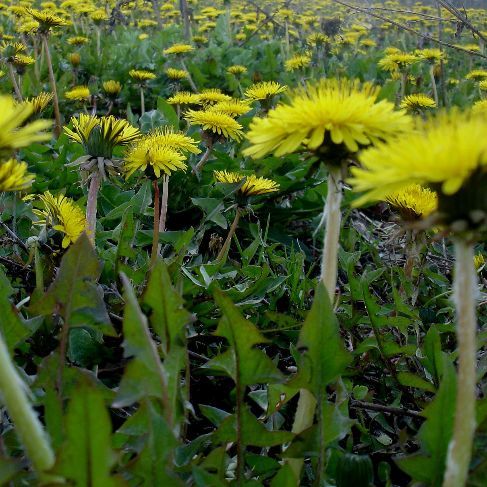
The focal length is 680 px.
> Is the surface at x=471, y=215 more in the foreground than the broad green leaf at x=143, y=357?
Yes.
> Does the surface at x=133, y=324 lie beyond 0.3 meters of the camera?
No.
> How far back from the lens is the surface at x=148, y=371?
It's 0.175 meters away.
> How far into the scene is the surface at x=314, y=370, counting from the camera?
Its depth is about 0.188 meters.
> What's the as-the-crow-flies distance from the surface at x=148, y=371 to the broad green leaf at x=143, y=357?
My estimate is 0.004 meters.
> Could you work out the distance between the surface at x=471, y=215 and the surface at x=133, y=324?
approx 0.084 meters
